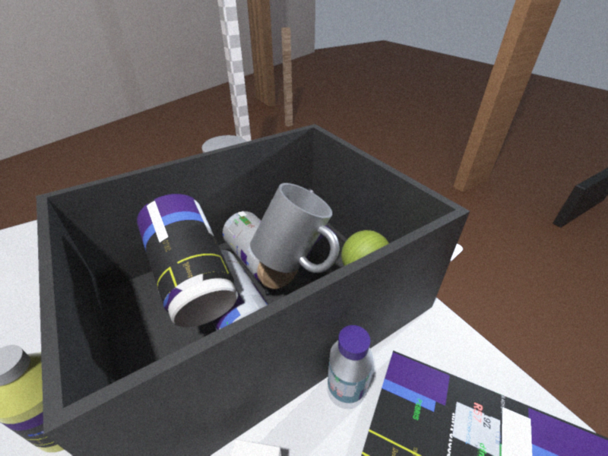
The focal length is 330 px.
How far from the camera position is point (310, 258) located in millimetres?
499

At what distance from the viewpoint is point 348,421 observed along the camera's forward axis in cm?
35.1

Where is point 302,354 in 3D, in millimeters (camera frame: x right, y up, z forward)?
(-1, -124, 321)

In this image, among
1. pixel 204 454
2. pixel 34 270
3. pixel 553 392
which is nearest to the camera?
pixel 204 454

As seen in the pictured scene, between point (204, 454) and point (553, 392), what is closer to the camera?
point (204, 454)

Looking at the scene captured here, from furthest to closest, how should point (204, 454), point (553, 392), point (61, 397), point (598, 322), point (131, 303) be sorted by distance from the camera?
point (598, 322) > point (553, 392) > point (131, 303) > point (204, 454) > point (61, 397)

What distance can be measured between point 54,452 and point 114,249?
0.24 m

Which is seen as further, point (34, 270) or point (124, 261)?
point (34, 270)

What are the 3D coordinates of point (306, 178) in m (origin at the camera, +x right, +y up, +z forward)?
(0.005, 0.091, 0.597)

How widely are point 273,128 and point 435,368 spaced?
2.56 metres

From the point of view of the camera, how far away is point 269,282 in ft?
1.46

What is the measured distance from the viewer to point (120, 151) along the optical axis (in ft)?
7.78

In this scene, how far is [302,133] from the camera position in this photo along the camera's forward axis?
0.54m

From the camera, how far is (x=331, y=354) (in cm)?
33.0

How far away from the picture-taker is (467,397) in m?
0.35

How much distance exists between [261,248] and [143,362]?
0.669 feet

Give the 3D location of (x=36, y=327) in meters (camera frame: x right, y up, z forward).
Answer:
(-0.362, -0.135, 0.443)

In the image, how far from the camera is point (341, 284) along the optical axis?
0.29 m

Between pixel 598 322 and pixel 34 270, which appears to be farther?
pixel 598 322

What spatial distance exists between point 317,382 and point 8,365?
0.29 m

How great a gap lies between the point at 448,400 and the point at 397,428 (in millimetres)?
66

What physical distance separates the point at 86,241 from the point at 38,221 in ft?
0.30

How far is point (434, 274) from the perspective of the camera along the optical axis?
1.322 feet
